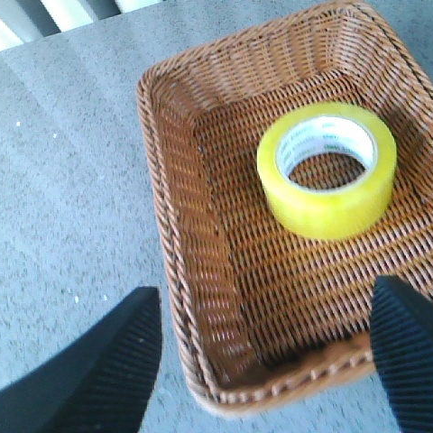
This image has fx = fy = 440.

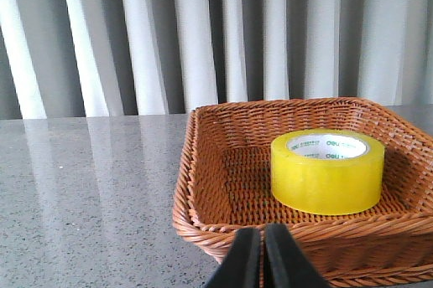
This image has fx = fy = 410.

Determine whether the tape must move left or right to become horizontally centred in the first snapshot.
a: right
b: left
b
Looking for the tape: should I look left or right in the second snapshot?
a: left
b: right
b
